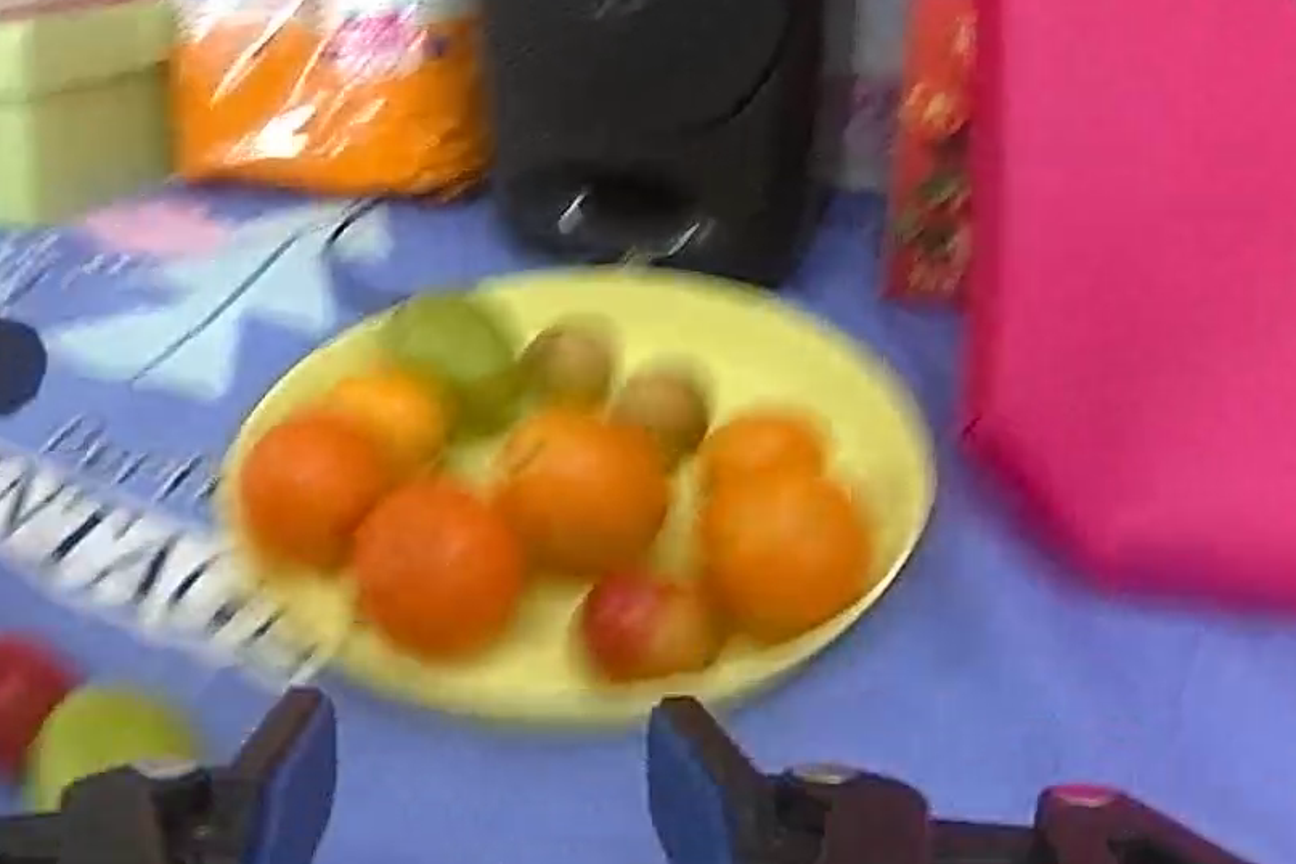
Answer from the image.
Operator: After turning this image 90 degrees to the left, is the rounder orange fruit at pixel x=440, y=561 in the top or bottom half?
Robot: bottom
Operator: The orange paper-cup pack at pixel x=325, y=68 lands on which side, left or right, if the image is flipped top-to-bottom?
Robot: left
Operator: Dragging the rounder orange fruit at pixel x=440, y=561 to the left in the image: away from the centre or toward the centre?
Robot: away from the centre
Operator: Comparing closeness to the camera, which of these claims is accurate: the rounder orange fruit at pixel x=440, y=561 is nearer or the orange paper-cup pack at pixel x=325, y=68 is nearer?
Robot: the rounder orange fruit is nearer
